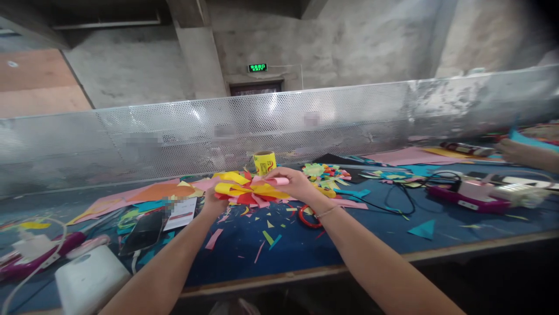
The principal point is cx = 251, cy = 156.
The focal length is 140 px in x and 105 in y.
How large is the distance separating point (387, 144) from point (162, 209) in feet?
4.216

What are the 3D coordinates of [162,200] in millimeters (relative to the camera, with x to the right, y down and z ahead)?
(-333, 217, 512)

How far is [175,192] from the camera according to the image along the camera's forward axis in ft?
1.877

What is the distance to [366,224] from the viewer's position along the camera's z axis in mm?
308

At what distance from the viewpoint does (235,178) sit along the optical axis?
383 millimetres

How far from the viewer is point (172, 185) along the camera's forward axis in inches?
26.39

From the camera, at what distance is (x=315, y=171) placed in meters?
0.573

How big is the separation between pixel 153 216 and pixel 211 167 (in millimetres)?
449

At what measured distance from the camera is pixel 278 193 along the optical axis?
322 millimetres

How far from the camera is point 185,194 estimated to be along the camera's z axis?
54.5 centimetres

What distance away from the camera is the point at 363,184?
485 mm

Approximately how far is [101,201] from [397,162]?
1.344 meters

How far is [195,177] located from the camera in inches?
29.50

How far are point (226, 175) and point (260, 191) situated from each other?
13.1 cm

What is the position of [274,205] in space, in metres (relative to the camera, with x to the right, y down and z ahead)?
(0.071, 0.194, 0.416)

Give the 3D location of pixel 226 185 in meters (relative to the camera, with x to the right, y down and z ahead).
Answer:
(-0.046, 0.070, 0.252)

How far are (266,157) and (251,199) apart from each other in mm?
262
